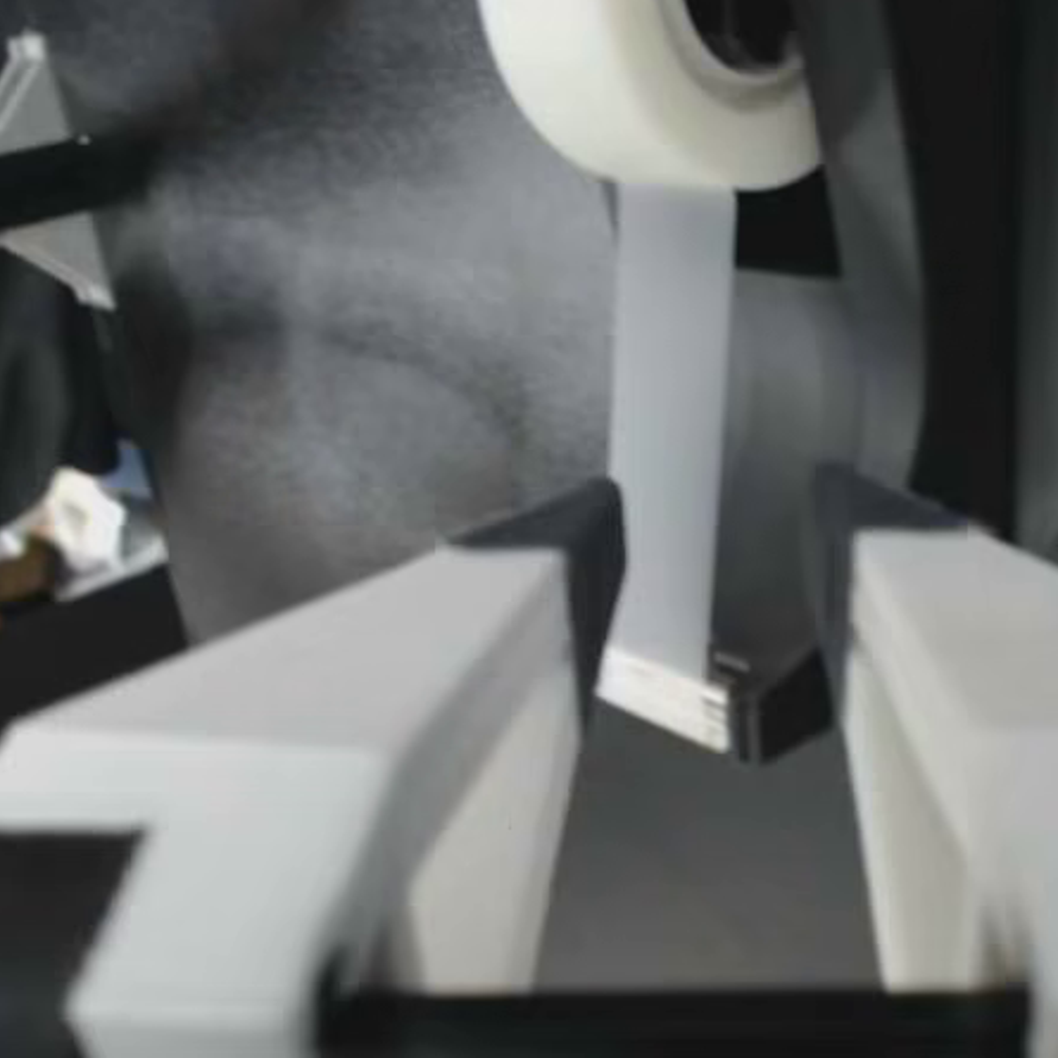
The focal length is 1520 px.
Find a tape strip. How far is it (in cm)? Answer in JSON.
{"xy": [669, 369], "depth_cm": 17.8}
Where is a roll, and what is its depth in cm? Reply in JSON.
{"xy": [652, 39], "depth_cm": 15.6}
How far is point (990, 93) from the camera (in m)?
0.170
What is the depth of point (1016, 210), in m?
0.179
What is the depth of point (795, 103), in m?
0.173
